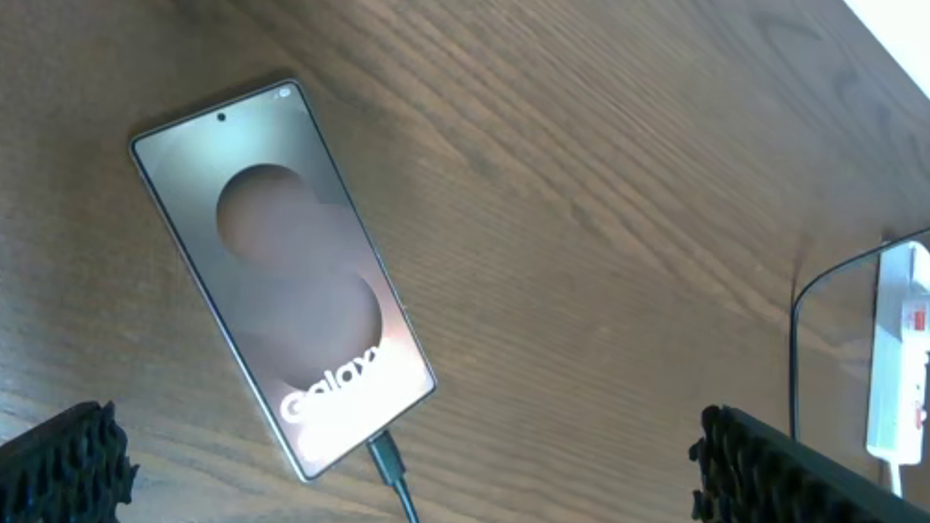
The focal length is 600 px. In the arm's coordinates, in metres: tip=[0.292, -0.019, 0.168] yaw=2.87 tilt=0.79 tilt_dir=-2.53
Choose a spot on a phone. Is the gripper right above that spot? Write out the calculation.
Phone: at (238, 169)
Where the gripper would land: (180, 353)
Gap right in the picture ≈ 0.017 m
Gap up in the picture ≈ 0.076 m
Picture right, in the arm's axes = (cos(yaw), sin(yaw)) = (cos(2.87), sin(2.87)) = (-0.963, 0.268)
Picture up, in the arm's axes = (-sin(yaw), cos(yaw)) = (-0.268, -0.963)
Move = gap right × picture right + gap up × picture up = 0.017 × (-0.963, 0.268) + 0.076 × (-0.268, -0.963) = (-0.037, -0.069) m
Target = tip + move = (0.292, -0.019) + (-0.037, -0.069) = (0.255, -0.088) m
Length of the move = √((-0.037)² + (-0.069)²) = 0.078 m
Lined up (within 0.02 m)? 0.078 ≥ 0.02, so no
